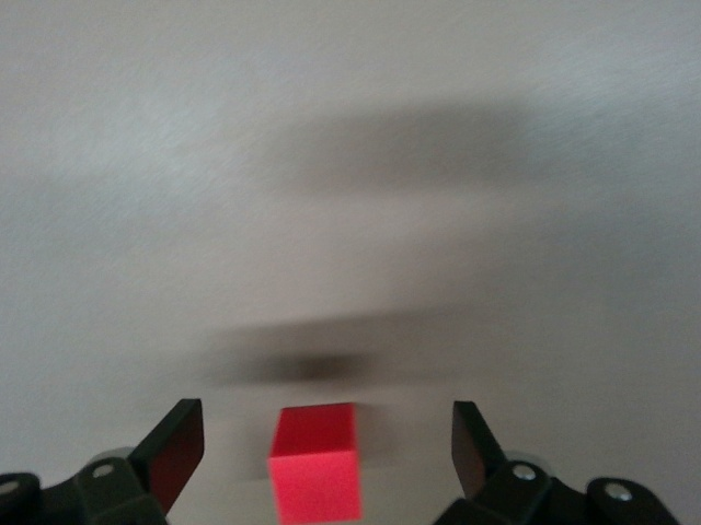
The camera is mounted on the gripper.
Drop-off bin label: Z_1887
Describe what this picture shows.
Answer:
A red block sits on a plain, pale surface between the two black fingers of a gripper, with soft shadows behind it.
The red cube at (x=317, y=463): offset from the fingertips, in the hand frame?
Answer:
left 4mm; down 15mm; back 0mm
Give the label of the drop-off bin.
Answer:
Z_1887
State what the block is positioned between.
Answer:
The two black gripper fingers.
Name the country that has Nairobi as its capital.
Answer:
Nairobi is the capital of Kenya.
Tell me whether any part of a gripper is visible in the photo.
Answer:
Yes, parts of a gripper are visible.
